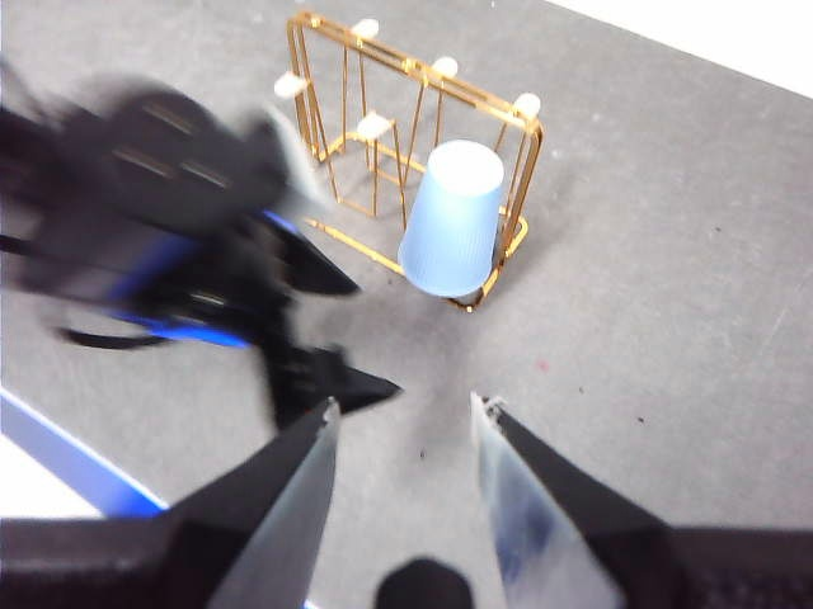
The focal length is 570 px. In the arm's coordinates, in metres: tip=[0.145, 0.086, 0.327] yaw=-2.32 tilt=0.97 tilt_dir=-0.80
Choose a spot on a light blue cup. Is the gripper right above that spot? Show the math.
Light blue cup: at (447, 246)
Spot straight below the gripper: (371, 599)
Gap right in the image ≈ 0.042 m
Gap up in the image ≈ 0.229 m
Image right, in the arm's axes = (cos(yaw), sin(yaw)) = (cos(-2.32), sin(-2.32)) = (-0.681, -0.732)
Image up, in the arm's axes = (-sin(yaw), cos(yaw)) = (0.732, -0.681)
Move = gap right · image right + gap up · image up = 0.042 · (-0.681, -0.732) + 0.229 · (0.732, -0.681) = (0.139, -0.187) m
Goal = tip + move = (0.145, 0.086) + (0.139, -0.187) = (0.284, -0.101) m
Distance to move = √(0.139² + (-0.187)²) = 0.233 m
Lined up (within 0.02 m)? 0.233 ≥ 0.02, so no
